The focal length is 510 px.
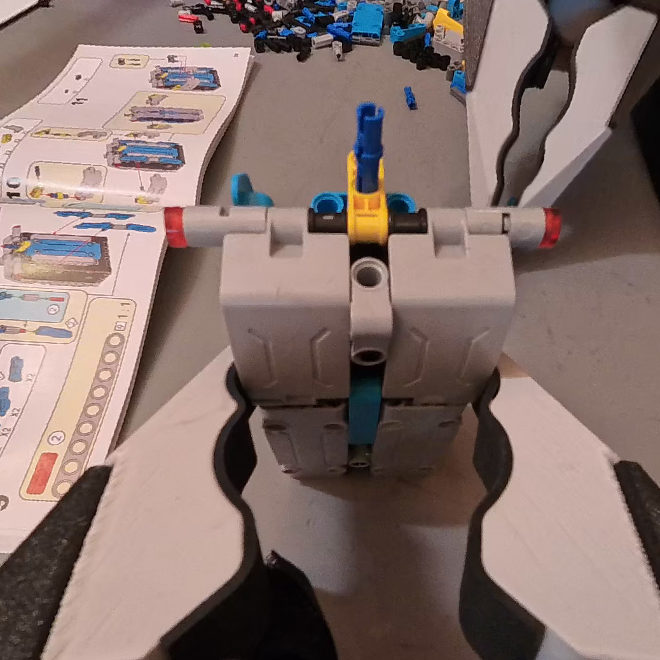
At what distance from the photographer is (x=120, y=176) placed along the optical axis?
0.979 ft

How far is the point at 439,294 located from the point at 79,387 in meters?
0.172

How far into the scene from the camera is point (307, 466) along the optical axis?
0.161 m

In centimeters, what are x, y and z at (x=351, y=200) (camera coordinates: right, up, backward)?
(0.5, 2.5, -10.7)

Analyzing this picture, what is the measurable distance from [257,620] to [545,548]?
43mm

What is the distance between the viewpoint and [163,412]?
105 millimetres

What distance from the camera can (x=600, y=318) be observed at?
0.793 feet

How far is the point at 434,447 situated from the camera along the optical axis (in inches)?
5.75

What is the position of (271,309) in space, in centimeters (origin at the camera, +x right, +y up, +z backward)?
(-1.0, 0.3, -9.8)

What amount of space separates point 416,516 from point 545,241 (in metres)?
0.116

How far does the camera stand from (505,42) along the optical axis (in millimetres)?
229

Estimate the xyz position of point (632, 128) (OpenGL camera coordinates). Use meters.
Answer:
(0.209, 0.136, -0.356)

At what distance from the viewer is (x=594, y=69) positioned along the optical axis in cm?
21.8

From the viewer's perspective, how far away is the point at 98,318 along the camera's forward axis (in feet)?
0.761

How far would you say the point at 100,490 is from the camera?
0.280ft
